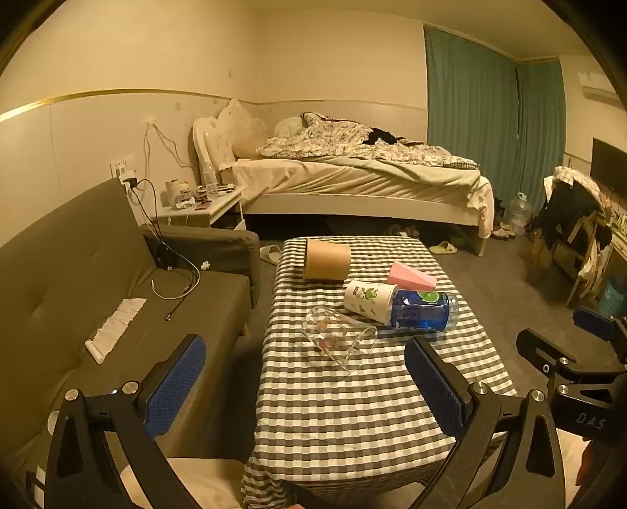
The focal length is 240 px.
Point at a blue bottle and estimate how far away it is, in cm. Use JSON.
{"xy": [427, 311], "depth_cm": 34.1}
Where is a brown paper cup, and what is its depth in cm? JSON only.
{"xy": [327, 260], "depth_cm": 46.1}
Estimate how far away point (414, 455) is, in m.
0.203
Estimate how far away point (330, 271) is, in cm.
46.8
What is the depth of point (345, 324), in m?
0.400
